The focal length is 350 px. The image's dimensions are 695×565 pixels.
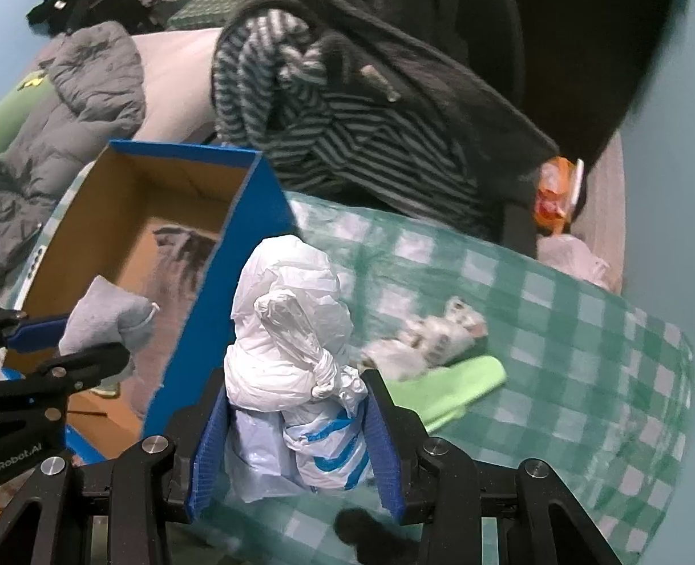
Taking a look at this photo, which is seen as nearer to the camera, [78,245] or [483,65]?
[78,245]

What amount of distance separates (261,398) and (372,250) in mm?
284

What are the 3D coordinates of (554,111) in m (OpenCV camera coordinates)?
(0.631, -0.497, 0.824)

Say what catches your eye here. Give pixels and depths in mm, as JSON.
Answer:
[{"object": "checked tablecloth", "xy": [565, 378], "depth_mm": 296}, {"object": "grey cloth", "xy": [104, 315], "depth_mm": 143}, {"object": "box", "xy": [218, 287], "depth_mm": 270}, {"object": "green cloth", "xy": [457, 384], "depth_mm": 297}]

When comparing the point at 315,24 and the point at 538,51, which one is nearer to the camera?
the point at 315,24

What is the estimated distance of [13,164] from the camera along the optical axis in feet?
2.221

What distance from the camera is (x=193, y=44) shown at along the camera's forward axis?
996 millimetres

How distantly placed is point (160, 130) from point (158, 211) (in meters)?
0.624

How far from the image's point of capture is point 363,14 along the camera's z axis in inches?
13.95

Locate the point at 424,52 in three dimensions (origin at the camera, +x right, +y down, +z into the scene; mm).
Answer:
(106, -284, 367)

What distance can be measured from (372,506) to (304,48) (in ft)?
1.750

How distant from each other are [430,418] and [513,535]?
0.247 metres

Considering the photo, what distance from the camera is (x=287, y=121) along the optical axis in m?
0.538

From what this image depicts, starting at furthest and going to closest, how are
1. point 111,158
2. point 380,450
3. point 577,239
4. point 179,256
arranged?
point 577,239, point 111,158, point 179,256, point 380,450

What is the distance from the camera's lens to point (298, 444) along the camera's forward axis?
0.094m

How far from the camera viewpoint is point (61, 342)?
5.18 inches

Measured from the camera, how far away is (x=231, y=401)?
96 mm

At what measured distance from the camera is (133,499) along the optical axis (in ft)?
0.159
